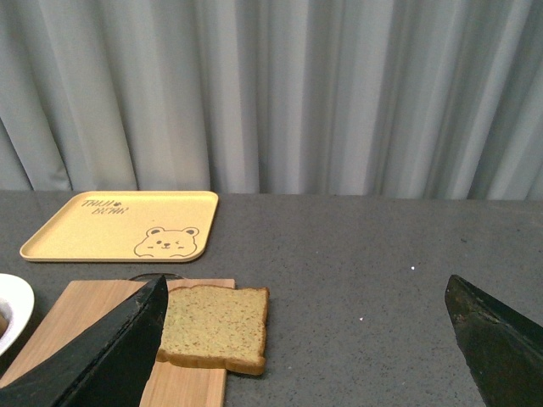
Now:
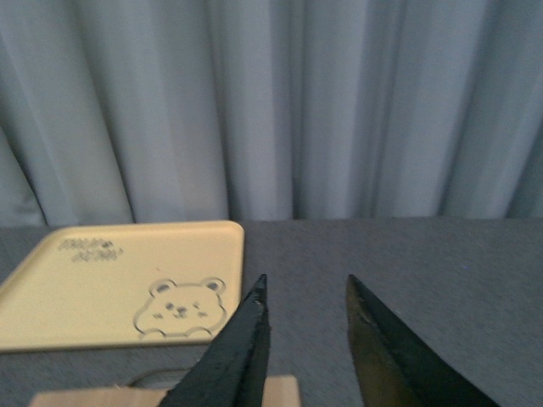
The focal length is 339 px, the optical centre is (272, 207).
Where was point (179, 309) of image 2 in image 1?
[165, 244]
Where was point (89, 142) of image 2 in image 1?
[107, 127]
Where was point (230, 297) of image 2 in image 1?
[201, 238]
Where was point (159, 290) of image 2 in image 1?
[152, 232]
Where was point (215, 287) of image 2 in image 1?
[192, 232]
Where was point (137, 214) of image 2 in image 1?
[140, 184]
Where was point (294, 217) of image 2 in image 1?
[260, 192]
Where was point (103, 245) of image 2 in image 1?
[114, 204]
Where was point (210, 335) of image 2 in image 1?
[185, 258]
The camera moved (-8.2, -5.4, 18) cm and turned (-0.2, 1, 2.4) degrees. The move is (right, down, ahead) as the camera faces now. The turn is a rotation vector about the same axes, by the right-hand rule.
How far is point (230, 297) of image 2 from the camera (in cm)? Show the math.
Same point in image 1: (201, 238)
Lens distortion: small
Corrected for the turn = (201, 238) rotated by (0.2, -1, -2.4) degrees = (196, 240)
Parallax in y = 240 − 297 = -57 px
Pixels from centre = 240 − 207 = 33 px
Depth = (focal length × move down − pixels from centre × move ahead) ÷ parallax = (339 × (-5.4) − 33 × 18) ÷ (-57) = (-1830.6 − 594) ÷ (-57) = -2424.6 ÷ (-57) = 42.5 cm
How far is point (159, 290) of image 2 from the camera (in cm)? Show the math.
Same point in image 1: (152, 232)
Lens distortion: small
Corrected for the turn = (152, 232) rotated by (0.2, -1, -2.4) degrees = (146, 236)
Parallax in y = 236 − 290 = -54 px
Pixels from centre = 236 − 207 = 29 px
Depth = (focal length × move down − pixels from centre × move ahead) ÷ parallax = (339 × (-5.4) − 29 × 18) ÷ (-54) = (-1830.6 − 522) ÷ (-54) = -2352.6 ÷ (-54) = 43.6 cm
